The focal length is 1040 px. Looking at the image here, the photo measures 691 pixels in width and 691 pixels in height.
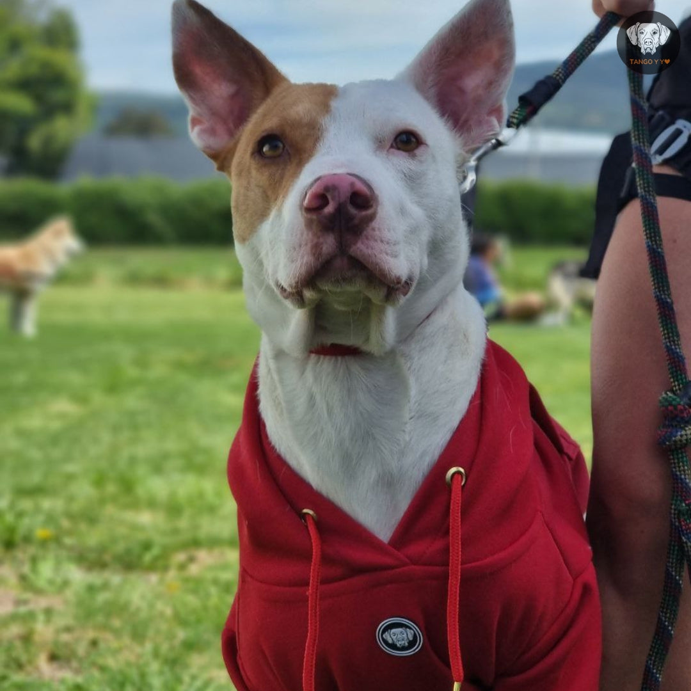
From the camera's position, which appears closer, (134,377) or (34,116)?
(134,377)

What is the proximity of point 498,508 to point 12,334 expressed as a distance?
1303cm

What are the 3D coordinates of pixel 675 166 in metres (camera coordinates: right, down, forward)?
(0.78, -0.42, 2.47)

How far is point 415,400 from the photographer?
7.73 ft

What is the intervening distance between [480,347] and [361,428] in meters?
0.35

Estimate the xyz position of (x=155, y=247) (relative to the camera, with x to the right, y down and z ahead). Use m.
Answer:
(-5.95, -3.08, 32.69)

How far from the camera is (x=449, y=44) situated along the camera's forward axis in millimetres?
2572

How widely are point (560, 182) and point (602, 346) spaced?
3483cm

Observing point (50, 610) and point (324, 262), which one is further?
point (50, 610)

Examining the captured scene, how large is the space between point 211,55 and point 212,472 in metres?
3.96

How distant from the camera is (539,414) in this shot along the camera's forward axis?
2.61 m

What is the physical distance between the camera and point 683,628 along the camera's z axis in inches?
99.2

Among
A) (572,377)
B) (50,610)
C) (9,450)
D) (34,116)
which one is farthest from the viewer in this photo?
(34,116)

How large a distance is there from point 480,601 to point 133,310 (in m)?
16.0

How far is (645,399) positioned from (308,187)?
964 millimetres

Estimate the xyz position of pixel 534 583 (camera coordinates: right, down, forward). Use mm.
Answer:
(395, 498, 2178)

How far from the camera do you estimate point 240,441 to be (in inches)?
97.5

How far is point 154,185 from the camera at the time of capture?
34125mm

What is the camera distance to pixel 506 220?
109ft

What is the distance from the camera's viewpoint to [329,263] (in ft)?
7.13

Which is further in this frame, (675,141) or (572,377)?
(572,377)

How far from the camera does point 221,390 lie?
949cm

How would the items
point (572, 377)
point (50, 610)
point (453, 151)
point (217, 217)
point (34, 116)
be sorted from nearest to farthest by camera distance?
1. point (453, 151)
2. point (50, 610)
3. point (572, 377)
4. point (217, 217)
5. point (34, 116)
